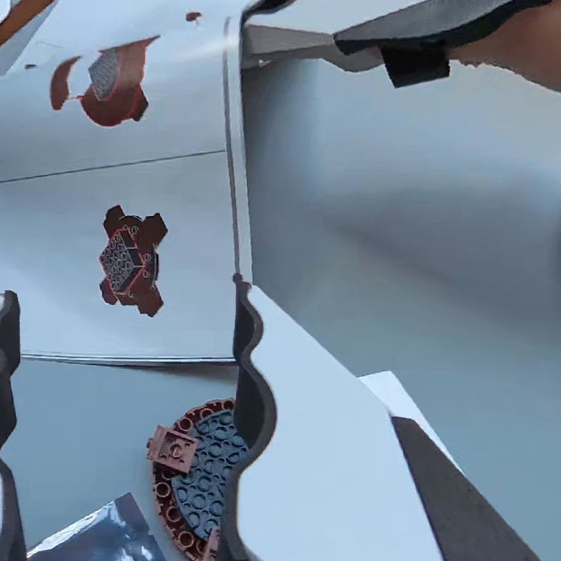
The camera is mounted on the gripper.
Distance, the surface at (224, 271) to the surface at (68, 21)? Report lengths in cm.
About 24.5 cm apart.
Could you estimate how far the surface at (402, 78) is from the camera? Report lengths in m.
It's roughly 0.281 m from the lens.
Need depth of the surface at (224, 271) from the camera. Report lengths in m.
Close to 0.288 m.
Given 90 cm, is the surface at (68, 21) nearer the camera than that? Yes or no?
Yes.
